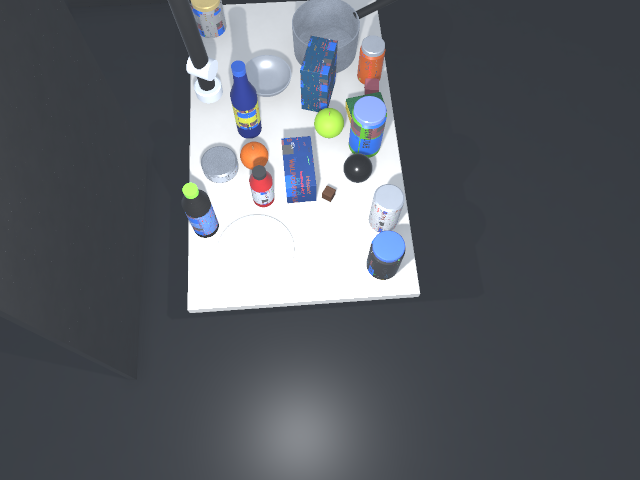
the box @ (318, 73) distance from the can @ (386, 207) (m): 0.35
lens-to-bowl @ (268, 75) distance (m): 1.44
the ball @ (357, 168) distance from lens (m): 1.27
the box @ (318, 73) distance from lens (m): 1.27
